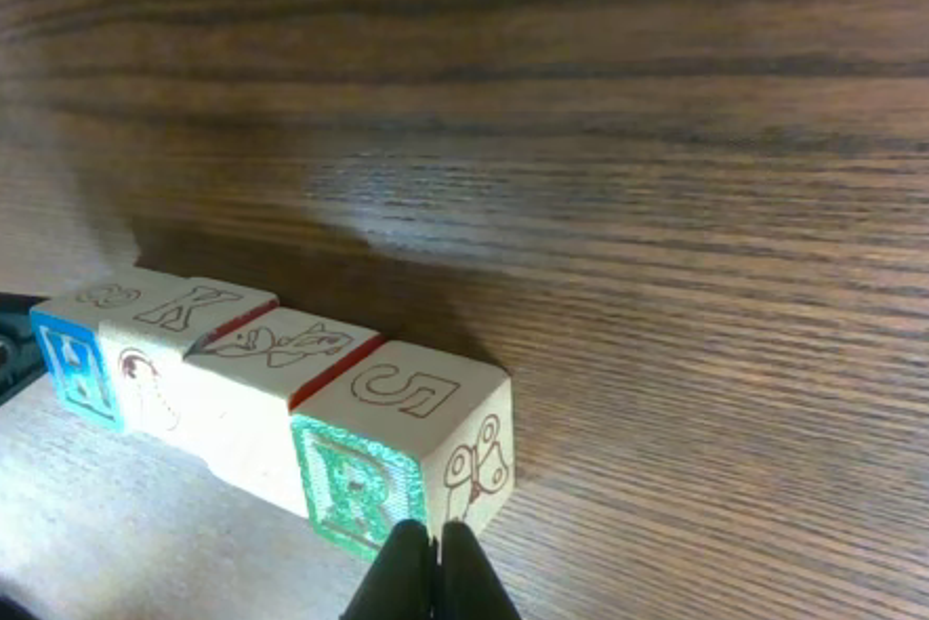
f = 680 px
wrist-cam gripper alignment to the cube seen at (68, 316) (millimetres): left: 86, up: 2
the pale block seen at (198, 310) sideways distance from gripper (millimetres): left: 52
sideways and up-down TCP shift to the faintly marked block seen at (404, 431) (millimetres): left: 4, up: 5
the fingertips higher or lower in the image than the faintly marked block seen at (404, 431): lower
